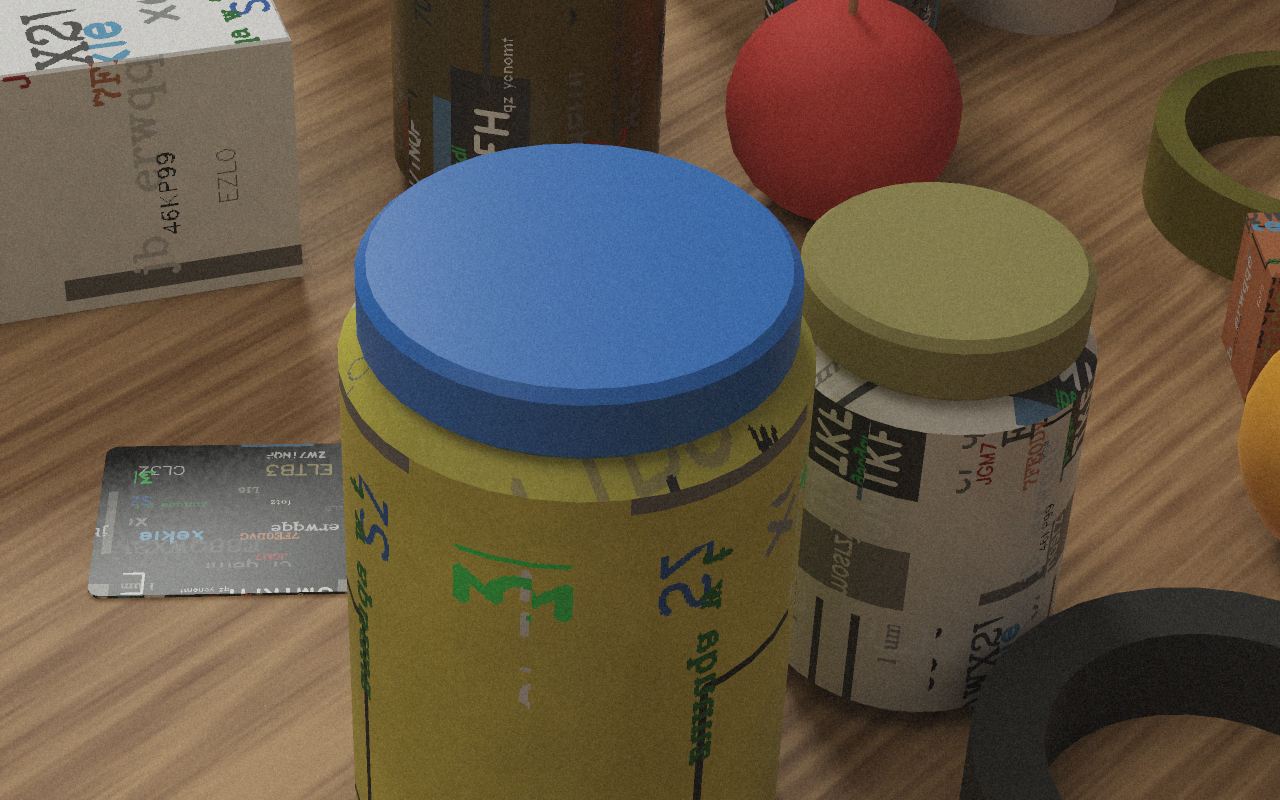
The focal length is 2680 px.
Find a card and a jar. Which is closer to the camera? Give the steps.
Card: at (220, 522), depth ≈ 62.7 cm
Jar: at (573, 481), depth ≈ 45.4 cm
Depths: 45.4 < 62.7
Closer to the camera: jar
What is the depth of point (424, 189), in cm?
49.2
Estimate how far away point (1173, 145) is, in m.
0.73
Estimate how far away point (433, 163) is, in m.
0.72
